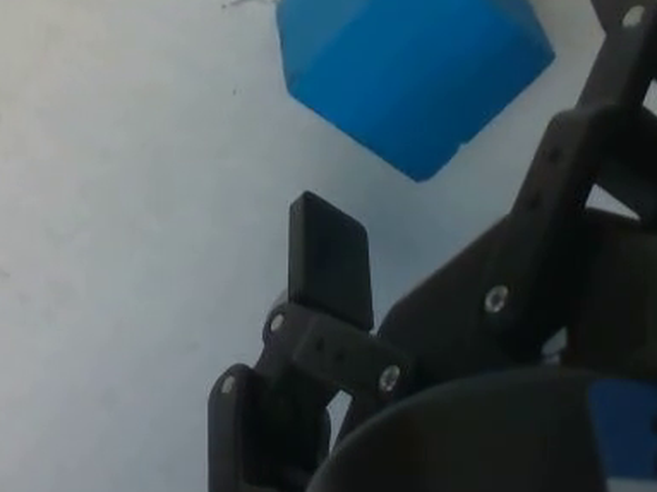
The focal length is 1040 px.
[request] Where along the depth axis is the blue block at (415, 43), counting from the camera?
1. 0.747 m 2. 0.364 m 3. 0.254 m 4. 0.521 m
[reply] 3. 0.254 m
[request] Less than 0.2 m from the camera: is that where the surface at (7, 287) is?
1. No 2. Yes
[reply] 1. No
